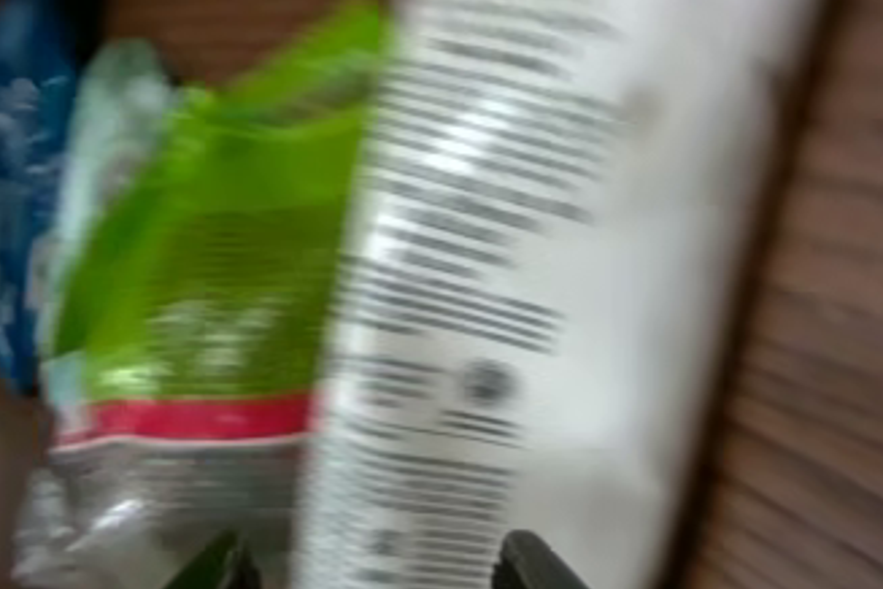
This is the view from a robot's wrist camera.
[request] The blue packet: move left or right to align with the gripper?
Options: right | left
[reply] right
[request] To avoid the blue packet, does the gripper need to move down or up in the image?
Options: down | up
[reply] down
[request] fingertips short of the blue packet after moving the gripper 100 mm forward?
Options: Yes | No
[reply] Yes
